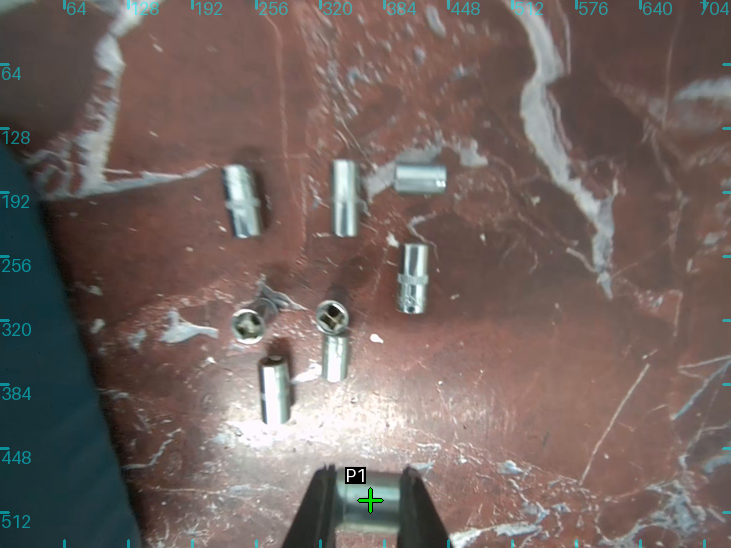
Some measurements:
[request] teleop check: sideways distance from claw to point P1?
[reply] 0.1 centimeters right.
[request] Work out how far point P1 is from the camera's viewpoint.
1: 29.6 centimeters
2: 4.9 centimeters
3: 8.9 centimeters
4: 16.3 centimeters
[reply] 3
